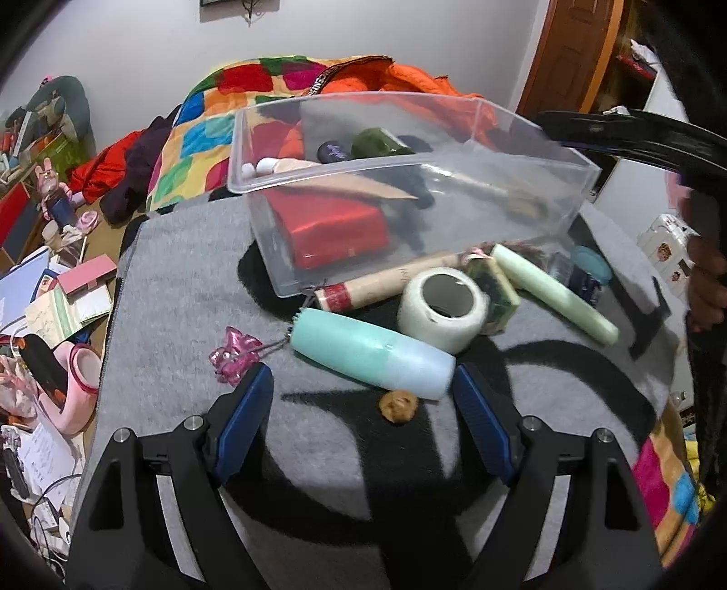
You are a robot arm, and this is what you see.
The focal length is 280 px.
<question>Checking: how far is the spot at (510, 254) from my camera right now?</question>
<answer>153 mm.</answer>
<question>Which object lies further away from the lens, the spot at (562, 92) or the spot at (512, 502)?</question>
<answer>The spot at (562, 92).</answer>
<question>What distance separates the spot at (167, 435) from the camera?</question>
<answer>63 mm.</answer>
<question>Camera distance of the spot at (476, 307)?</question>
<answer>118 mm.</answer>
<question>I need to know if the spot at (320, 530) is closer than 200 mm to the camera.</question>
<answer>Yes.</answer>
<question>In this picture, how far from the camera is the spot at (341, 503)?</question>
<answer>84 mm.</answer>
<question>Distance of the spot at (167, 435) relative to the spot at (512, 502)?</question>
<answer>97 mm.</answer>
